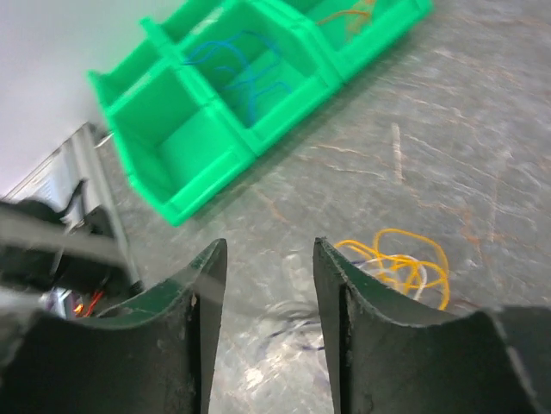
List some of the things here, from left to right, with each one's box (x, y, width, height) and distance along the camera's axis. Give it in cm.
- green plastic bin: [89, 0, 343, 225]; 36.0 cm
- blue rubber band: [258, 319, 67, 40]; 30.5 cm

